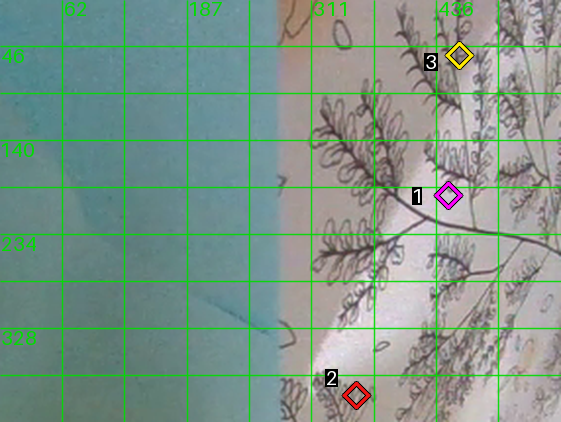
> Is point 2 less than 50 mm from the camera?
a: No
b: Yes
a
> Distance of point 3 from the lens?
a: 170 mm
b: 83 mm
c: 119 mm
c
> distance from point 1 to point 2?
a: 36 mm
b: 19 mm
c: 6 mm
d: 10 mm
a
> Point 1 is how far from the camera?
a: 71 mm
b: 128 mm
b
